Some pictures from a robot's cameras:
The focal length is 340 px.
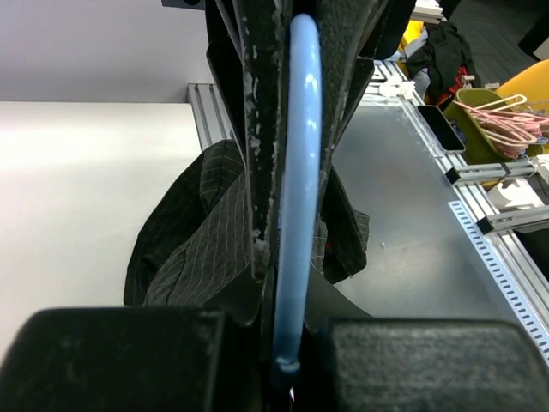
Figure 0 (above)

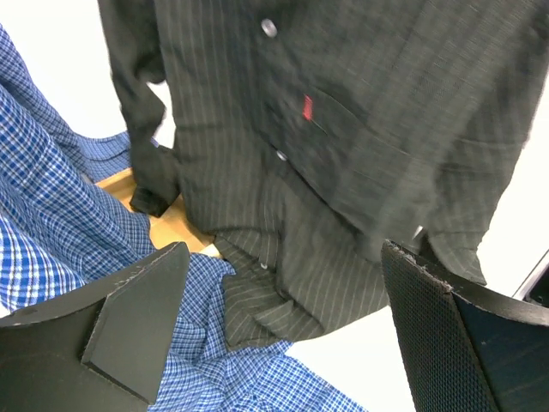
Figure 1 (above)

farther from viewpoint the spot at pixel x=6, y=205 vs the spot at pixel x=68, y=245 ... the spot at pixel x=68, y=245
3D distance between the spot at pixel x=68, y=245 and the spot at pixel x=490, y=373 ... 32.0 cm
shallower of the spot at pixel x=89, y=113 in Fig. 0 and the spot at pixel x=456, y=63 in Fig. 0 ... the spot at pixel x=89, y=113 in Fig. 0
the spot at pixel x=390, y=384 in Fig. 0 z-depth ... 3.0 cm
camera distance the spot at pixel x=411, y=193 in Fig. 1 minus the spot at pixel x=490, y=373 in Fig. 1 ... 23.4 cm
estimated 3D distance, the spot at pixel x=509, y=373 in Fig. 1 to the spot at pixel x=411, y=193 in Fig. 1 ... 25.6 cm
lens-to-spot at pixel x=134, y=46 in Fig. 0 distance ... 56.9 cm
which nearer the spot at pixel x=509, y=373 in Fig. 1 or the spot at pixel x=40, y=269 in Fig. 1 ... the spot at pixel x=509, y=373 in Fig. 1
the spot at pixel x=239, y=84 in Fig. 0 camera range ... 9.8 cm
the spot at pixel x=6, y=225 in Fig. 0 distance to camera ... 43.1 cm
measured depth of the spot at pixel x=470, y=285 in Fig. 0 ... 58.7 cm
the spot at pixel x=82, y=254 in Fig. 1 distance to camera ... 31.6 cm
